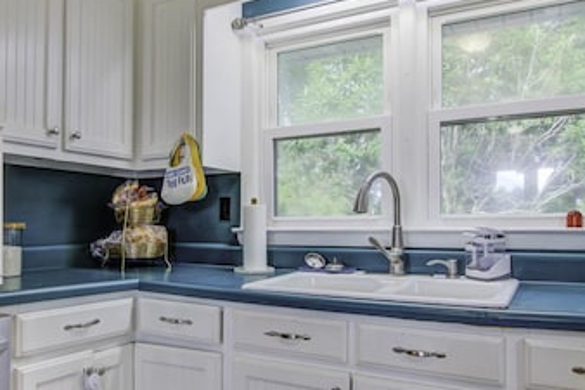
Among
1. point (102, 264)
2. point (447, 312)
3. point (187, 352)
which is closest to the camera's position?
point (447, 312)

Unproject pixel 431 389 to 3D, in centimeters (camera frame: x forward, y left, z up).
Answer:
(132, -37, -52)

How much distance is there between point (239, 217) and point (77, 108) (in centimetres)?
86

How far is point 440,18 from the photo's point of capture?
83.2 inches

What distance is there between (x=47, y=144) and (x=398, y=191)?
1427 millimetres

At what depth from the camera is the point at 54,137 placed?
1.97 metres

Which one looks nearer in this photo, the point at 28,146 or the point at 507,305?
the point at 507,305

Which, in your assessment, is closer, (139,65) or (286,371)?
(286,371)

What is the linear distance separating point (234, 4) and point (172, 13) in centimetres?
29

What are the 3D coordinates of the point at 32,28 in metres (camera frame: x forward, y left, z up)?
(1.90, 1.01, 0.64)

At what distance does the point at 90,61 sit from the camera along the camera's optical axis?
2.14m

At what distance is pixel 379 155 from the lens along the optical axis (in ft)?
7.16

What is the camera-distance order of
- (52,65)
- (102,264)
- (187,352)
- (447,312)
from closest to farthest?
(447,312)
(187,352)
(52,65)
(102,264)

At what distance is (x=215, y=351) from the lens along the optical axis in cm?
162

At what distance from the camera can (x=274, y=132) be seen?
240cm

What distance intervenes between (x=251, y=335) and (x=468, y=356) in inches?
25.5

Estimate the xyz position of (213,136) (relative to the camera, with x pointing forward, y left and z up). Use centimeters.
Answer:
(223, 36, 26)

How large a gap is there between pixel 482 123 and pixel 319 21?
862mm

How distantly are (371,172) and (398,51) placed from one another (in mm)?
516

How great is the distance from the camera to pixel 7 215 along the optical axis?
207 centimetres

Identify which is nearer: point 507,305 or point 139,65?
point 507,305

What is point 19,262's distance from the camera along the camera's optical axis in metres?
1.92

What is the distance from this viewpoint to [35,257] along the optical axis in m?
2.14
